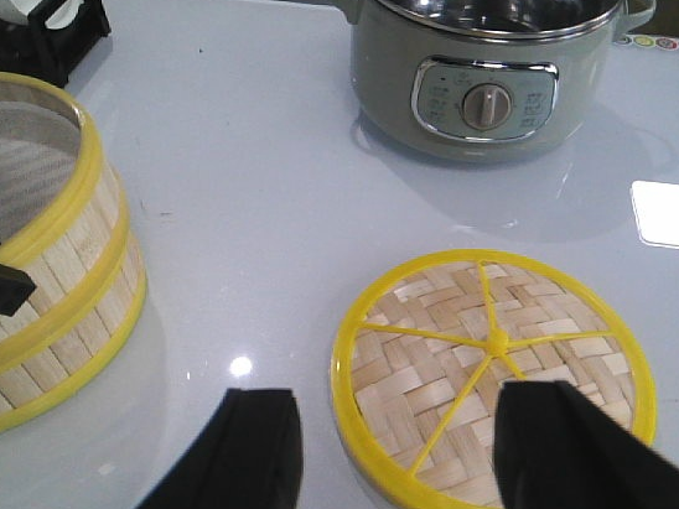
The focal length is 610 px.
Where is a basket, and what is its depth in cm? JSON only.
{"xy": [58, 198], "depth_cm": 34.7}
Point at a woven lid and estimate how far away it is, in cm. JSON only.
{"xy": [457, 322], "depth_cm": 42.2}
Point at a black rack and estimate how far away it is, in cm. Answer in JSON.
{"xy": [34, 50], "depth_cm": 62.1}
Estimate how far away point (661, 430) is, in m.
0.413
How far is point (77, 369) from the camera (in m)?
0.400
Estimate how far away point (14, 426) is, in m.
0.389
